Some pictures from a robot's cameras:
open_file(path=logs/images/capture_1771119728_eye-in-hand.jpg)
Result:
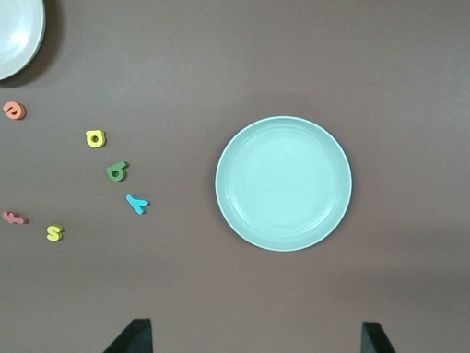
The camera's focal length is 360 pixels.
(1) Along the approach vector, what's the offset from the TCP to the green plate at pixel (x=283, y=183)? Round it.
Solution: Approx. 15 inches.
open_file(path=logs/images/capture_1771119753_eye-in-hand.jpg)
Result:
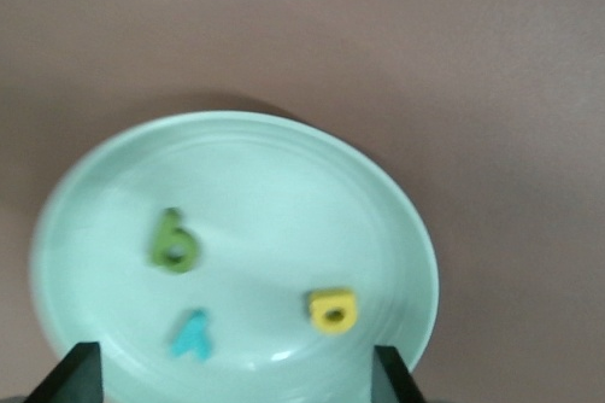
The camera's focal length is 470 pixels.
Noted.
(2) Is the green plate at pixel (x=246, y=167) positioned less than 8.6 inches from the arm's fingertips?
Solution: yes
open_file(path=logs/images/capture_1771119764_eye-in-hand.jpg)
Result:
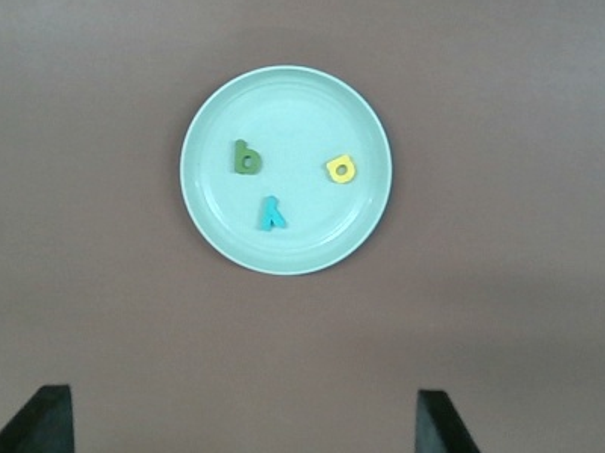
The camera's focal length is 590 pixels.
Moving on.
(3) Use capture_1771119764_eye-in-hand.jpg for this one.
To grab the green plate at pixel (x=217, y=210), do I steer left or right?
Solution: Left!
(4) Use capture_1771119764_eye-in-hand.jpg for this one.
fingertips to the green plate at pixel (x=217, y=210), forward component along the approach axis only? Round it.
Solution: 16 inches from the fingertips.
